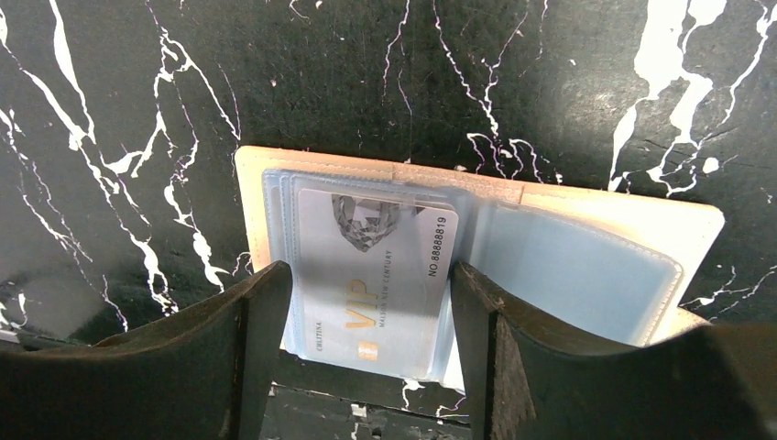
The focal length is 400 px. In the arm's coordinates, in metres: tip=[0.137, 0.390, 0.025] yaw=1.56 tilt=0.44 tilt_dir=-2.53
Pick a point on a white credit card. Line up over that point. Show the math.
White credit card: pixel (373, 251)
Where the gripper would land: (368, 270)
Gap right in the picture ≈ 0.002 m
Gap up in the picture ≈ 0.008 m
Picture right, in the arm's axes = (cos(yaw), sin(yaw)) = (cos(1.56), sin(1.56)) = (0.011, 1.000)
Picture up, in the arm's axes = (-sin(yaw), cos(yaw)) = (-1.000, 0.011)
Move = gap right * picture right + gap up * picture up = 0.002 * (0.011, 1.000) + 0.008 * (-1.000, 0.011) = (-0.008, 0.002) m
New position = tip + move = (0.137, 0.390) + (-0.008, 0.002) = (0.129, 0.392) m
Length of the move = sqrt((-0.008)^2 + 0.002^2) = 0.008 m
Lined up before the move (within 0.02 m)? 0.008 < 0.02, so yes
